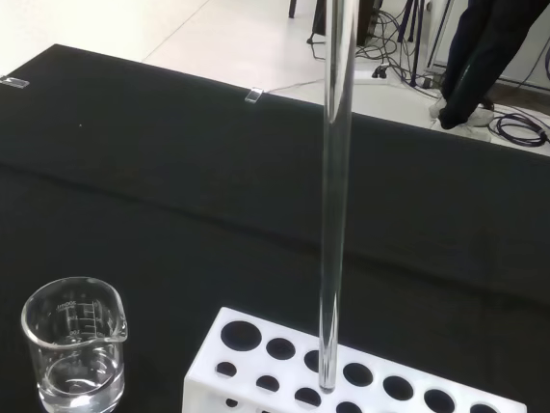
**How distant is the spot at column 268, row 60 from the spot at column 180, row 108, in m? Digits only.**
2.114

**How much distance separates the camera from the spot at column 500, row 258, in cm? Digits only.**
67.3

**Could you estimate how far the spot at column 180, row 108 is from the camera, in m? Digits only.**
0.851

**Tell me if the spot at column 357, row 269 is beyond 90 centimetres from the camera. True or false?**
false

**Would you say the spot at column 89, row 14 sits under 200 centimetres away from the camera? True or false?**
false

